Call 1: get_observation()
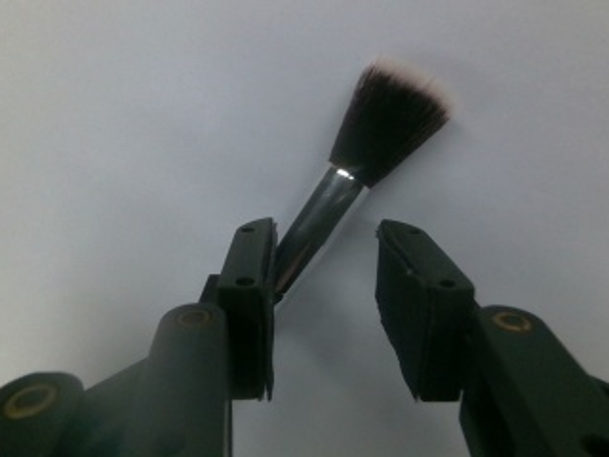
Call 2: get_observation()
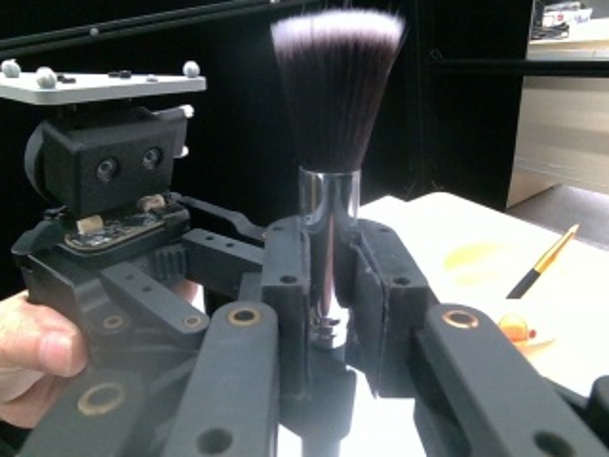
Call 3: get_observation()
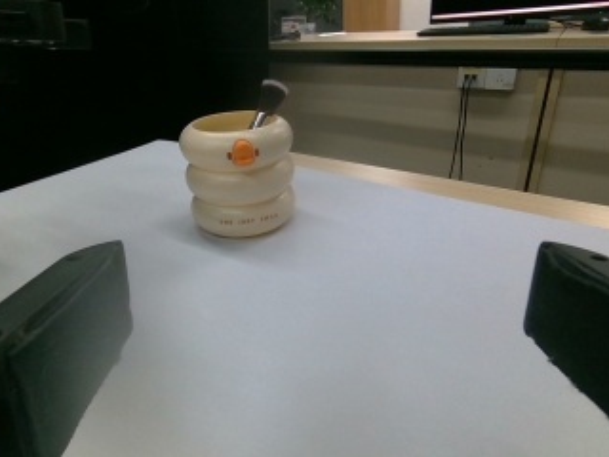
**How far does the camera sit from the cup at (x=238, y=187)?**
13.8 inches

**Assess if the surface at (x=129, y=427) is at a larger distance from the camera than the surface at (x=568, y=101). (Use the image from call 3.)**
nope

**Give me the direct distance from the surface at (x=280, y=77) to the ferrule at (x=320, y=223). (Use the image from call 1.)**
1.7 inches

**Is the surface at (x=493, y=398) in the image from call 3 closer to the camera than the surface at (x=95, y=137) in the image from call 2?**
nope

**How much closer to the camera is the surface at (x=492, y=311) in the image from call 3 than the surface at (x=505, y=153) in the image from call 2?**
41.6 inches

